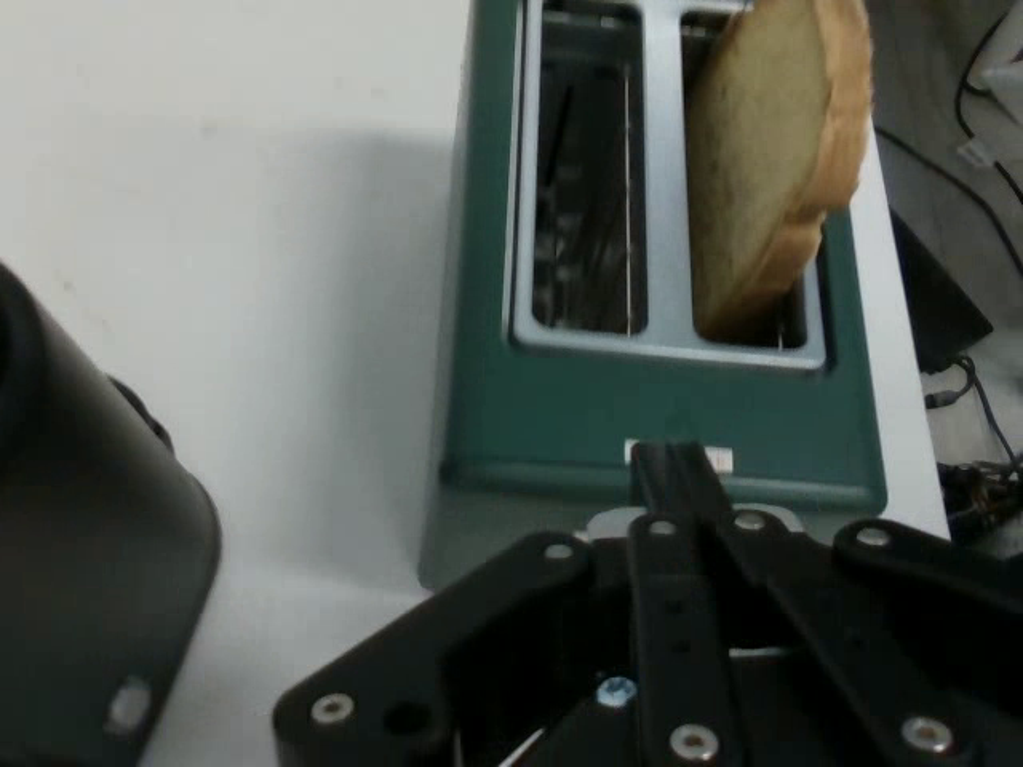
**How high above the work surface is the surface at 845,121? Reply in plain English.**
Measured up from the work surface, the surface at 845,121 is at 216 millimeters.

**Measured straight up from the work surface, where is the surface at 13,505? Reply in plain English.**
Relative to the work surface, the height of the surface at 13,505 is 177 millimeters.

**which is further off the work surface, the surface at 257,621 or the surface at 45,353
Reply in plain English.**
Of the surface at 257,621 and the surface at 45,353, the surface at 45,353 is higher.

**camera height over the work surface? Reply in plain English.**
The lens's height over the work surface is 417 millimeters.

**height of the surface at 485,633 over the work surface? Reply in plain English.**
The surface at 485,633 is 290 millimeters above the work surface.

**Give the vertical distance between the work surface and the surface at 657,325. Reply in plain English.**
Relative to the work surface, the height of the surface at 657,325 is 169 millimeters.

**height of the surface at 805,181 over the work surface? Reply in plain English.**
Relative to the work surface, the height of the surface at 805,181 is 200 millimeters.

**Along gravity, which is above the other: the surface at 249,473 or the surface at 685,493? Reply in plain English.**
The one that's higher is the surface at 685,493.

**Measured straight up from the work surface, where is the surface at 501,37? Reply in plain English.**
Relative to the work surface, the height of the surface at 501,37 is 161 millimeters.

